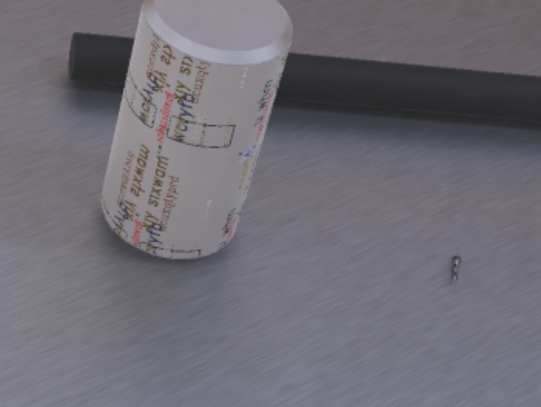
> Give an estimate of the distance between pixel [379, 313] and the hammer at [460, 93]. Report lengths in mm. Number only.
162
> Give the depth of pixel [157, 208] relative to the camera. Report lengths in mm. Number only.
694
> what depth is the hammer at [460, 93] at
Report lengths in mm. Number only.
833
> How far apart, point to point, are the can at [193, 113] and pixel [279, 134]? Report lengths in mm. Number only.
153
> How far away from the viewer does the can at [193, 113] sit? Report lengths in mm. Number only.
656
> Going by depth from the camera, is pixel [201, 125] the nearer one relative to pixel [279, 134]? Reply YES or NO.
YES
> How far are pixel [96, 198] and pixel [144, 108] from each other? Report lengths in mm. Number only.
84
